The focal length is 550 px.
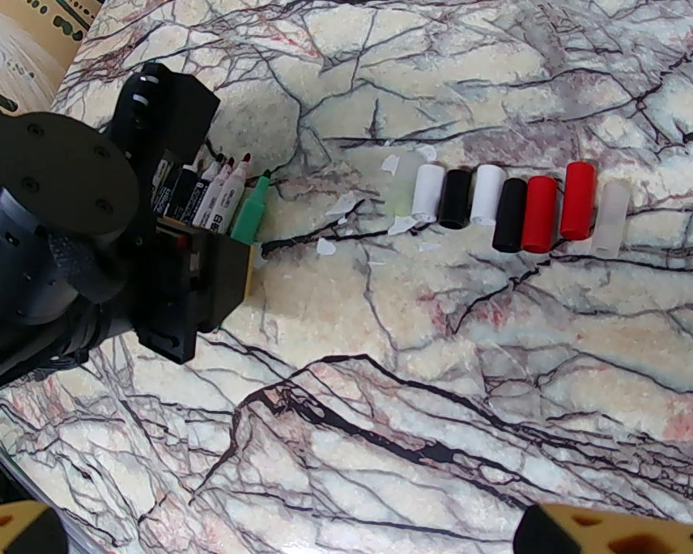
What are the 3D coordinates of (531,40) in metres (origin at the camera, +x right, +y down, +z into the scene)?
(0.122, -0.148, 0.310)

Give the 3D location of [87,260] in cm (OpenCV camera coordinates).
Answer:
(-8.6, -0.5, 16.8)

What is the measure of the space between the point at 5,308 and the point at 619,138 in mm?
304

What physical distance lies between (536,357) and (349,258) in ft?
0.428

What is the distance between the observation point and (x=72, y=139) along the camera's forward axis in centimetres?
17.1

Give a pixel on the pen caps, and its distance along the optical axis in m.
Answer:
(511, 205), 0.276 m

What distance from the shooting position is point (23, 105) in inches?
27.71

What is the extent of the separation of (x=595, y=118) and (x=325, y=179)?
0.180 m

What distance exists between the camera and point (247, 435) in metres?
0.330

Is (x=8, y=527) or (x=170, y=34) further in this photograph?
(x=170, y=34)

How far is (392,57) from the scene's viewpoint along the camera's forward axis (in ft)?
1.198

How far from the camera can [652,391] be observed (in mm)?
222

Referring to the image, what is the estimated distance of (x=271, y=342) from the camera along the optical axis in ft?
1.127

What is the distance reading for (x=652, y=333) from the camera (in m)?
0.230

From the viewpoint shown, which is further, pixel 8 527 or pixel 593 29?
pixel 593 29

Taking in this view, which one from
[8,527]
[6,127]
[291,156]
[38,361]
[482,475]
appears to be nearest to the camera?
[8,527]

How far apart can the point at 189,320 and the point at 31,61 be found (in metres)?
0.695

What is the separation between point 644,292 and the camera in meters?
0.238
